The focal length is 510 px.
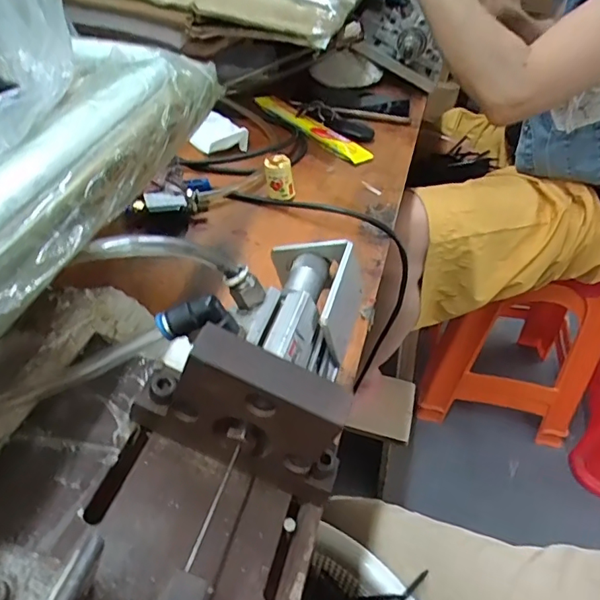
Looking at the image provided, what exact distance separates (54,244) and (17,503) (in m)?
0.108

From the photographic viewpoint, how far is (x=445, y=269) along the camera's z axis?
70.1 cm

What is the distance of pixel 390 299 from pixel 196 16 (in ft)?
1.393

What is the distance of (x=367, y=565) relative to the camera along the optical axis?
0.428m

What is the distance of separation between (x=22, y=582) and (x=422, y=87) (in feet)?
2.597

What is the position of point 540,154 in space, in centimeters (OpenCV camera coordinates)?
(35.6, -21.5, 74.9)

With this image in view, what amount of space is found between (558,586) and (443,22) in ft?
2.019

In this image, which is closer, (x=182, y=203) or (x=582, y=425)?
(x=182, y=203)

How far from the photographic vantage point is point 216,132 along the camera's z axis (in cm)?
61.1

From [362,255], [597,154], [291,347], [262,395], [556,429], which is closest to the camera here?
[262,395]

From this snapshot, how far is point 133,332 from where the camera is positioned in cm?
30.7

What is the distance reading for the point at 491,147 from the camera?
104.3 centimetres

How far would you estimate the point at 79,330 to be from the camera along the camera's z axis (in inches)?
11.35

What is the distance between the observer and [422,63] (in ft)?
2.577

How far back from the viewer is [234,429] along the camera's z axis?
0.228 meters

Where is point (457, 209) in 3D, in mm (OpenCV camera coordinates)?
(216, -125, 694)

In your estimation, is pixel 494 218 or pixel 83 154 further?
pixel 494 218

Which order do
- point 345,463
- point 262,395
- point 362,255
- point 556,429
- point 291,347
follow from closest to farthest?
point 262,395 < point 291,347 < point 362,255 < point 345,463 < point 556,429

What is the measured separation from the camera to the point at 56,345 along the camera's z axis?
0.279 metres

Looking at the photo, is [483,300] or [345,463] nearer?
[483,300]

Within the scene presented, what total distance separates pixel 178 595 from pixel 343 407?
92 millimetres

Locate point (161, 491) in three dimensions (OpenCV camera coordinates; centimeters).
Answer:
(-6.3, 8.8, 23.1)

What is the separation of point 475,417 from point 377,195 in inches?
31.89
